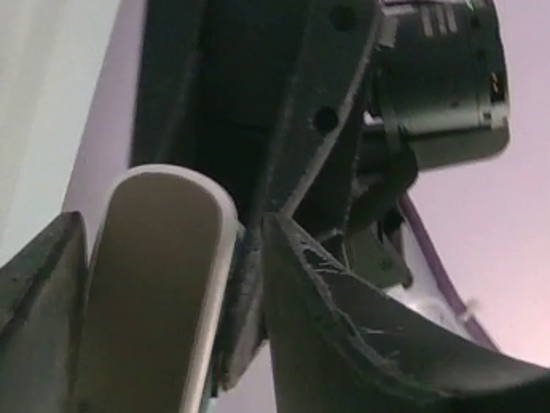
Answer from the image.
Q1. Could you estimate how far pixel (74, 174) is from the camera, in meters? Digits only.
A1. 0.788

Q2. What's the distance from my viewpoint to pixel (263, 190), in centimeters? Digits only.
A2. 19.6

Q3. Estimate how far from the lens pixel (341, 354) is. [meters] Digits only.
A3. 0.078

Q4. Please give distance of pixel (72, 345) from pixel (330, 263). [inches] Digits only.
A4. 1.7

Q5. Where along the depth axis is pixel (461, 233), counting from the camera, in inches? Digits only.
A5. 32.1

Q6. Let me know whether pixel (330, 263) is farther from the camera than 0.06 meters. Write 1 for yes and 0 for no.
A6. 1

